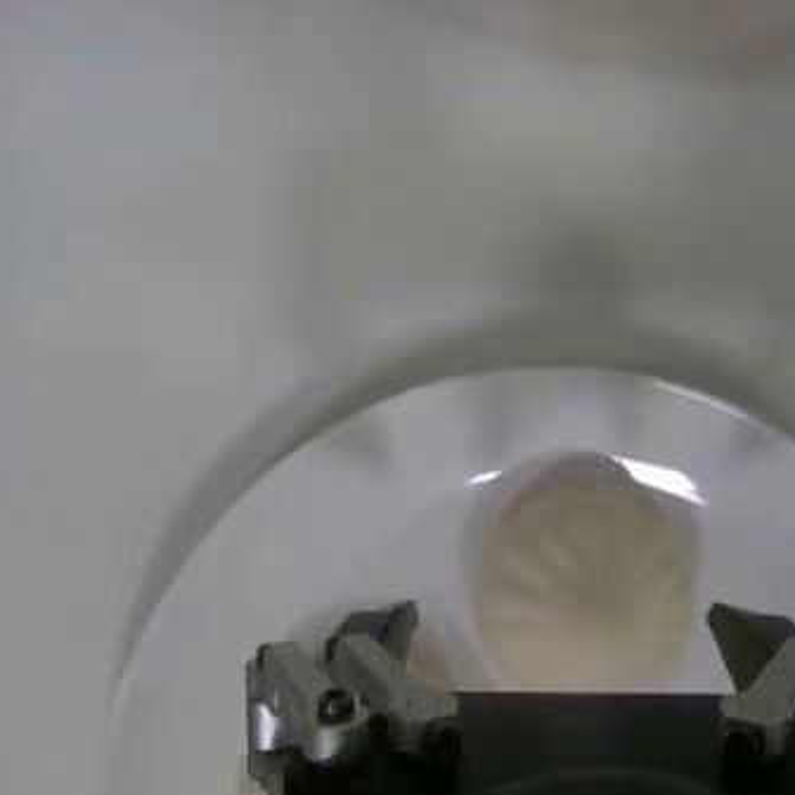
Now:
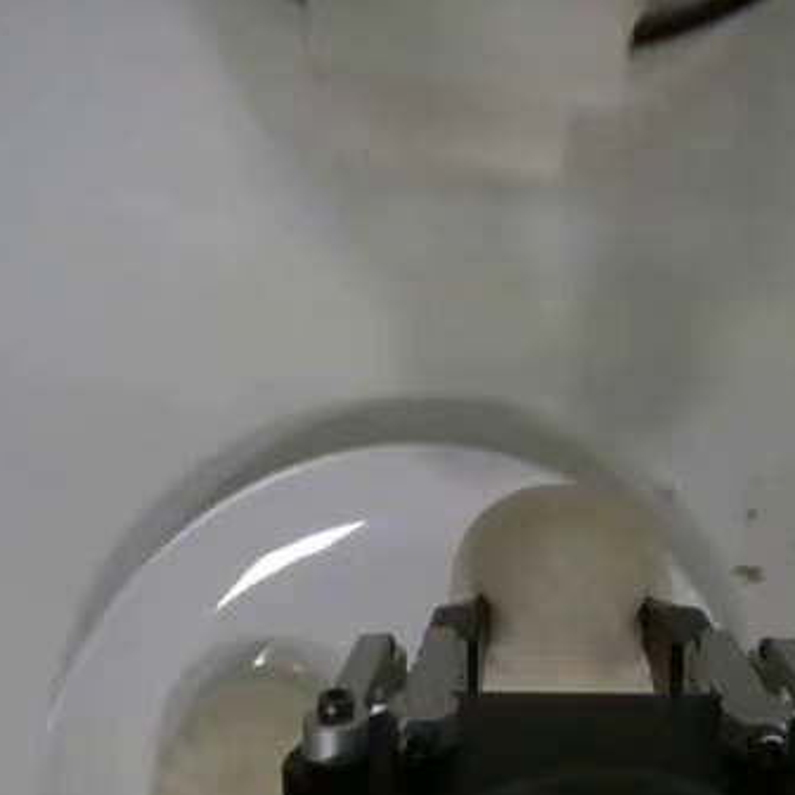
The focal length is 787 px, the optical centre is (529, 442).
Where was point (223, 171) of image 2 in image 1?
[308, 34]
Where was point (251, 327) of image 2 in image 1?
[345, 228]
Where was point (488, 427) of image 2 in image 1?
[633, 352]
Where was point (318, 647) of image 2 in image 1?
[430, 621]
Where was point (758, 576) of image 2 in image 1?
out of view
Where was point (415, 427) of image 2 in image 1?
[545, 351]
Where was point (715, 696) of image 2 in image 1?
on the gripper
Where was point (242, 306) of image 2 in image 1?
[333, 201]
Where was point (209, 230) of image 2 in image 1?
[291, 107]
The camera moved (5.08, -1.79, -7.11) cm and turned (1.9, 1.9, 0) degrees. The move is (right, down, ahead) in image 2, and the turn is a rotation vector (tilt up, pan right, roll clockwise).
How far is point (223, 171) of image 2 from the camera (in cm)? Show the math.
Same point in image 1: (308, 34)
Lens distortion: small
Without the rotation = (308, 34) rotated by (-1.9, -1.9, 0) degrees = (283, 63)
Disparity in y = 63 - 171 = -108 px
Pixels from centre = 63 - 442 = -379 px
Depth = (focal length * move down - pixels from centre * move ahead) / disparity = (787 * (-1.79) - (-379) * (-7.11)) / (-108) = (-1408.73 - 2694.69) / (-108) = -4103.42 / (-108) = 38.0 cm
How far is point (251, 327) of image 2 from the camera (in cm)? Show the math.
Same point in image 1: (345, 228)
Lens distortion: small
Without the rotation = (345, 228) rotated by (-1.9, -1.9, 0) degrees = (319, 254)
Disparity in y = 254 - 327 = -73 px
Pixels from centre = 254 - 442 = -188 px
Depth = (focal length * move down - pixels from centre * move ahead) / disparity = (787 * (-1.79) - (-188) * (-7.11)) / (-73) = (-1408.73 - 1336.68) / (-73) = -2745.41 / (-73) = 37.6 cm
